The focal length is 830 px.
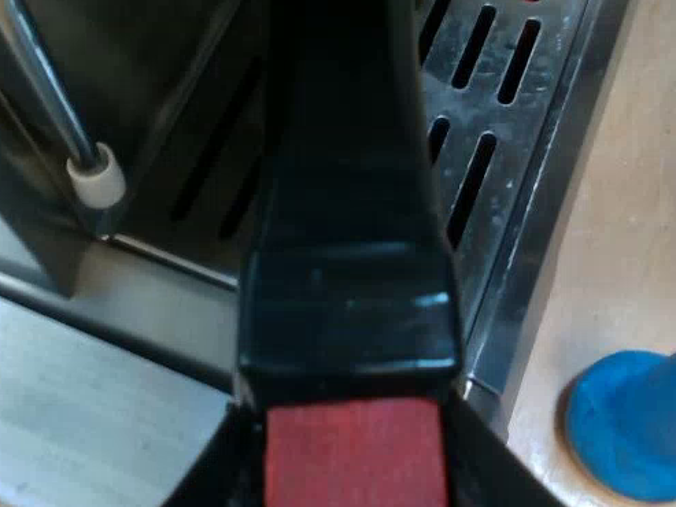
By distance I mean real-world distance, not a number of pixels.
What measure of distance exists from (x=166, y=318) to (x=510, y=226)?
106 millimetres

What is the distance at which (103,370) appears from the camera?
23.3 cm

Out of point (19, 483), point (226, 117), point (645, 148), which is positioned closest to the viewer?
point (19, 483)

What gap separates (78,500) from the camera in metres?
0.217

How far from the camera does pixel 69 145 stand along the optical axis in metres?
0.205

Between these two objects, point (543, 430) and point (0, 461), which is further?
point (543, 430)

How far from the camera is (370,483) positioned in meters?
0.086

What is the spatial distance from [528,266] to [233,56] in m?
0.118

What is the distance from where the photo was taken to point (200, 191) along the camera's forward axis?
0.254 m

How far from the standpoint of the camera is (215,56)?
0.277 metres

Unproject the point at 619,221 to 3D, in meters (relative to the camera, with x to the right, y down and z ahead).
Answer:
(0.107, -0.012, 0.321)

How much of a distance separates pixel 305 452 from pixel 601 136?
0.925 ft

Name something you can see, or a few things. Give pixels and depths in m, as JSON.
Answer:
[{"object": "slotted drip tray", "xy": [512, 52], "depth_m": 0.282}, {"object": "blue tamper", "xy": [656, 422], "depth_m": 0.246}]

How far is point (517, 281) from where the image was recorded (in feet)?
0.814

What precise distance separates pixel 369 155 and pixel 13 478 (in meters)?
0.162

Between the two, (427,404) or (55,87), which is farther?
(55,87)

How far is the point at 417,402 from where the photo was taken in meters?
0.091

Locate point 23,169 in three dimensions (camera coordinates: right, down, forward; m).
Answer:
(-0.077, -0.021, 0.203)
